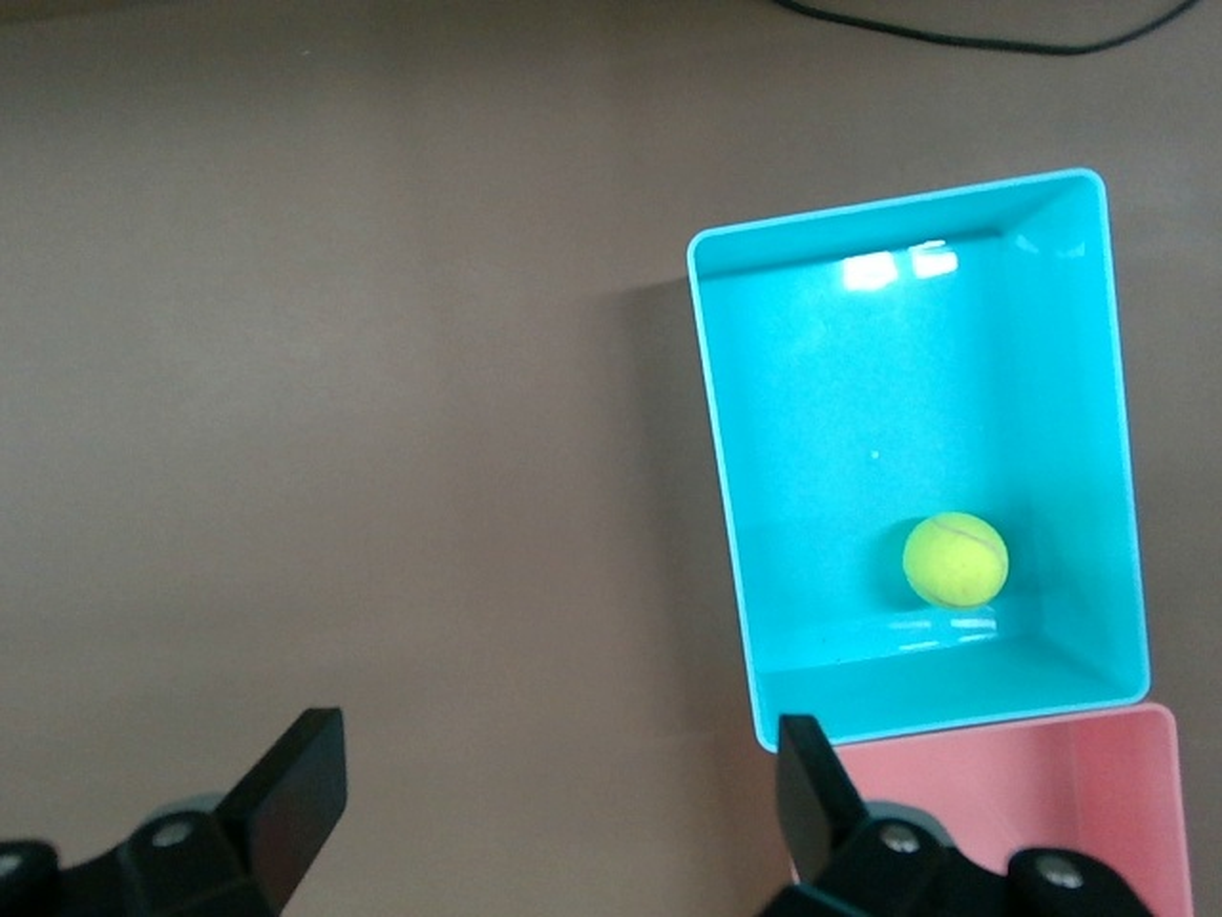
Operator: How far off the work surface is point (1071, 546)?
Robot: It's 0.039 m up.
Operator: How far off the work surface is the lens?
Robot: It's 0.539 m up.
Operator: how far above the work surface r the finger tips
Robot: I'd estimate 0.382 m.
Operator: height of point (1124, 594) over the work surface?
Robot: Its height is 0.086 m.
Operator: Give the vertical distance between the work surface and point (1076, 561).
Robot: Its height is 0.042 m.
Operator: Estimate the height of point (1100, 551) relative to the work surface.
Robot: It's 0.067 m up.
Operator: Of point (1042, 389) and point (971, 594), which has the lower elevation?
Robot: Point (1042, 389) is lower.
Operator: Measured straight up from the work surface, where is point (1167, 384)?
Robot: Its height is 0.000 m.
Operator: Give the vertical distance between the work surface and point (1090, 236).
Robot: It's 0.088 m up.
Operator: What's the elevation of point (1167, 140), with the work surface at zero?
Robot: Its height is 0.000 m.
